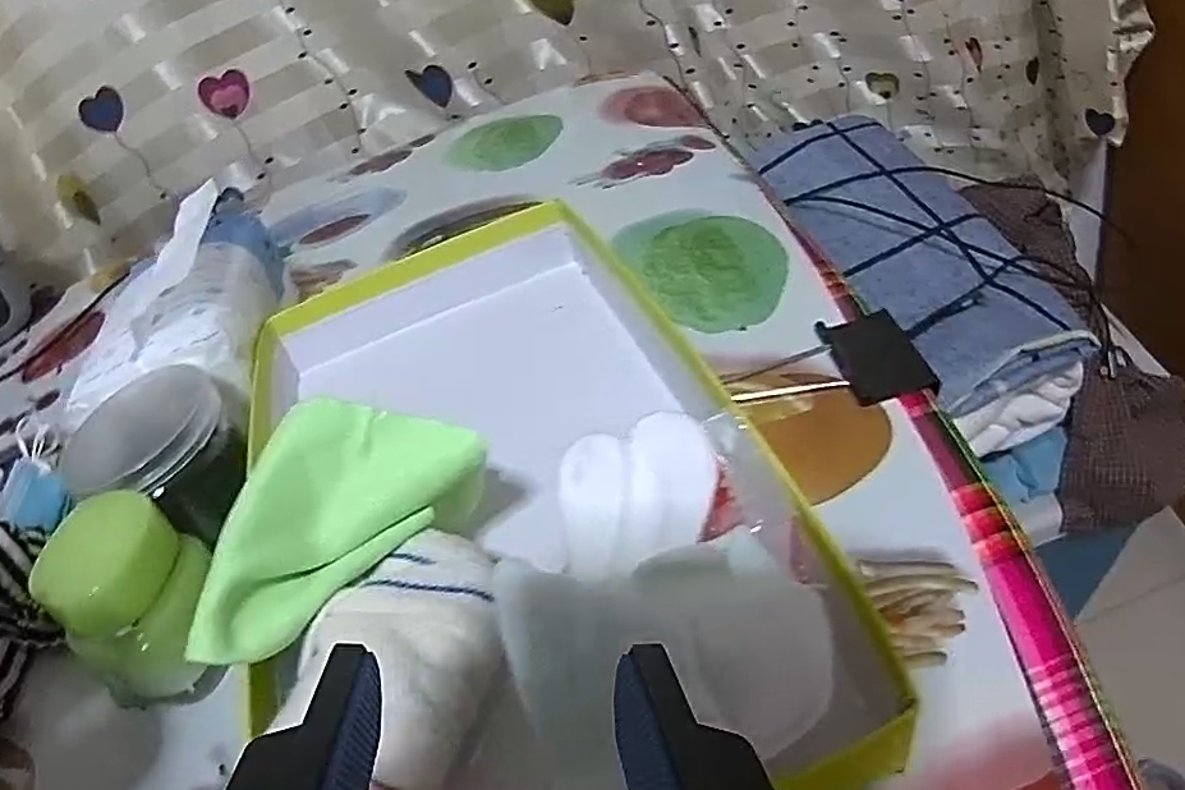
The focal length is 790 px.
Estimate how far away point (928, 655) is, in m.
0.177
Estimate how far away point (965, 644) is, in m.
0.175
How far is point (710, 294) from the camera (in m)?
0.316
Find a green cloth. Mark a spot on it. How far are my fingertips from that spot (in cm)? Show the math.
Where the fingertips would meet: pixel (496, 686), depth ≈ 12.9 cm
Green cloth: pixel (349, 481), depth ≈ 19.6 cm
Forward = object depth - fingertip depth = 19.6 - 12.9 = 6.7 cm
Right of the fingertips ≈ -3.6 cm
Down from the fingertips ≈ -3.4 cm
Total distance = √(forward² + right² + down²) = √(6.7² + (-3.6)² + (-3.4)²) = 8.3 cm
